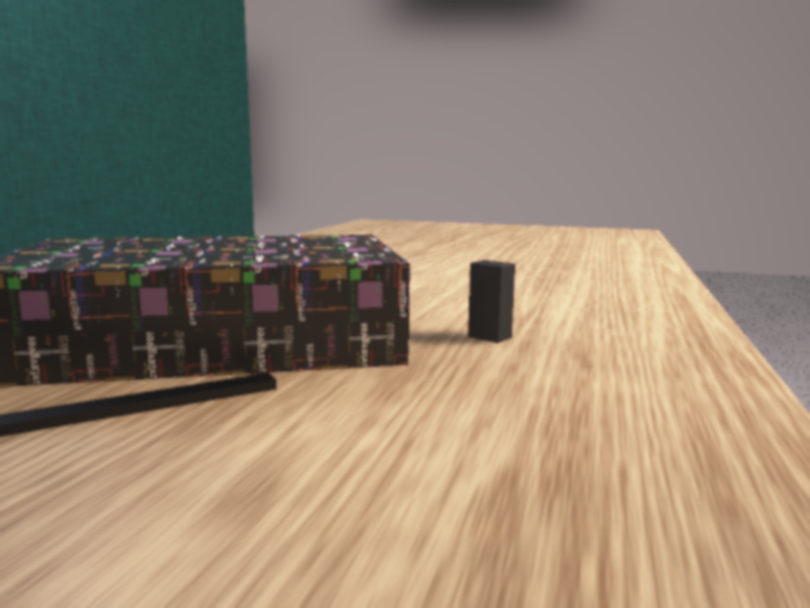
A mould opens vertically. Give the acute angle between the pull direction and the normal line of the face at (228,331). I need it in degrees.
90
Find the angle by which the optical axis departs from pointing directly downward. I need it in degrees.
77
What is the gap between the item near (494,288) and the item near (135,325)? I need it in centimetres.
6
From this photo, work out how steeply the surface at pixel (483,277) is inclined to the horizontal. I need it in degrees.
90
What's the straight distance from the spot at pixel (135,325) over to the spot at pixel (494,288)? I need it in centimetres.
23
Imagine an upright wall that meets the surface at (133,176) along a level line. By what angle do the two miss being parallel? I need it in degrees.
0
